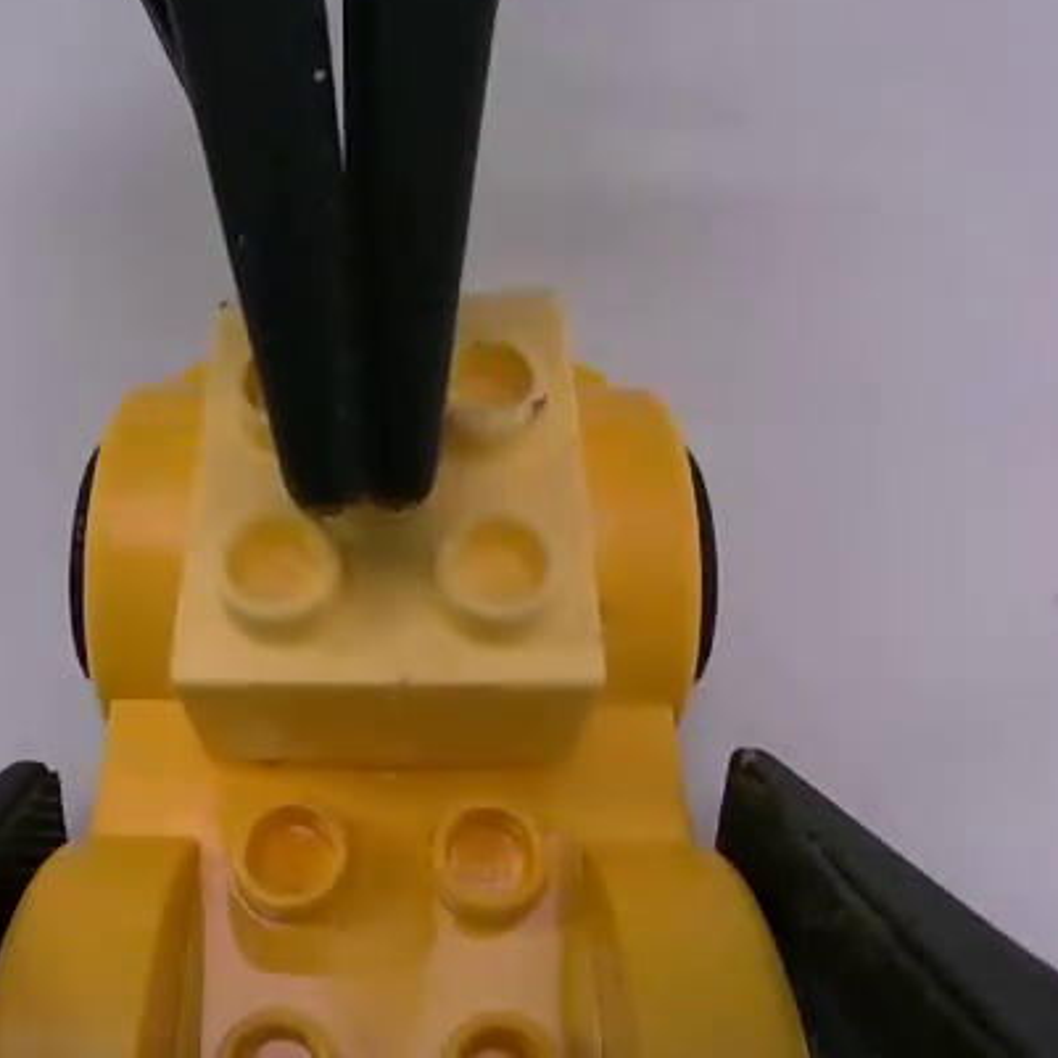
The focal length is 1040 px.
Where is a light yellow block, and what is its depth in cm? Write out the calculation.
Location: (423, 637)
Edges: (189, 547), (589, 524)
Size in pixels = sqrt((589 - 189)^2 + (547 - 524)^2) = 401 px
Actual size ≈ 3.1 cm
Depth = focal length * actual size / size in pixels = 1040 * 3.1 / 401 = 8.0 cm
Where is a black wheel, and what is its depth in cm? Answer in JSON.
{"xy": [77, 637], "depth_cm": 9.8}
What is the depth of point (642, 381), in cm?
14.2
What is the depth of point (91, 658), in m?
0.093
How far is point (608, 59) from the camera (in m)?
0.187
